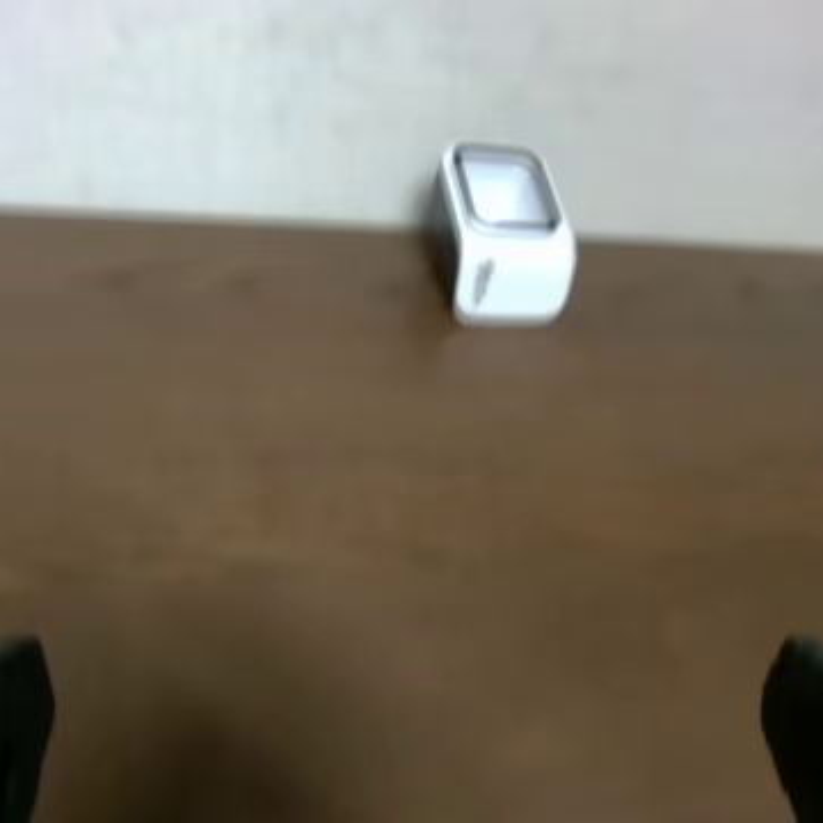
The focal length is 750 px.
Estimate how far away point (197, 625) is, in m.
0.320
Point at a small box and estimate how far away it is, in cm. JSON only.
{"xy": [499, 225], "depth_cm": 50.0}
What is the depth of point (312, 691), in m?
0.306
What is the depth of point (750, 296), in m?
0.640
